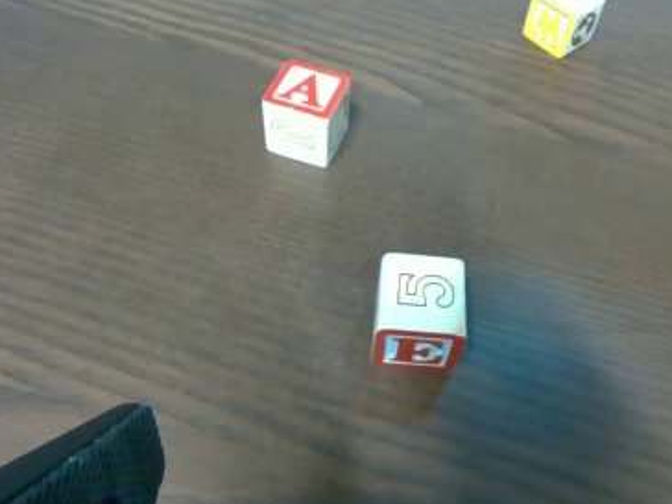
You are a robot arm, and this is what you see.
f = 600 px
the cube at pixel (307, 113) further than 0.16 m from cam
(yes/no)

yes

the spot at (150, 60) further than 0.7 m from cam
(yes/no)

no

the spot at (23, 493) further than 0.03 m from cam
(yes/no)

yes

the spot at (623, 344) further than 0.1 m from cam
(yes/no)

yes

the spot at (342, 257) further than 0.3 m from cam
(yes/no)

no

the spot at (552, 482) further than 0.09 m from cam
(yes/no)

yes

